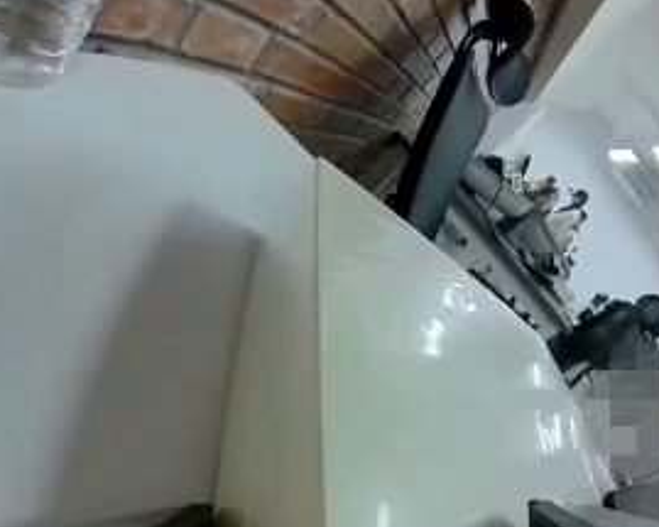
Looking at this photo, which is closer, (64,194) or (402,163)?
(64,194)

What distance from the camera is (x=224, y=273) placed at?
18.2 centimetres

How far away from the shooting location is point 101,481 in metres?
0.086

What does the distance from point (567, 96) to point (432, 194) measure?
2452mm

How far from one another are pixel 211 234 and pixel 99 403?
0.364 feet

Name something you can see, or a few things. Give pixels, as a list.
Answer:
- folder [402,417]

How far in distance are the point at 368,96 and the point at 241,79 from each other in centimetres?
37.0

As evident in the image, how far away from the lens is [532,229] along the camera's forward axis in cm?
121.7

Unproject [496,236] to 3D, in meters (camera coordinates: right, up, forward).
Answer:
(0.481, 0.090, 1.017)

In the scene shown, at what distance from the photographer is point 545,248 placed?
1.174 meters

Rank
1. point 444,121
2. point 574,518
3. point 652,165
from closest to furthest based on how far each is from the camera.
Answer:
point 574,518, point 444,121, point 652,165

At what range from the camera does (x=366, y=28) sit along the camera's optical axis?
1.649 feet

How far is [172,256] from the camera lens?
167mm

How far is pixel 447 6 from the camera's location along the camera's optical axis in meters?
0.601

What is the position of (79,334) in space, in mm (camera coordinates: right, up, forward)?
(-85, -21, 114)

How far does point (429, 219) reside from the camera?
843 mm

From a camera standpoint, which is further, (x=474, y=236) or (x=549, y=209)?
(x=549, y=209)

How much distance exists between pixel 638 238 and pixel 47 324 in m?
5.946
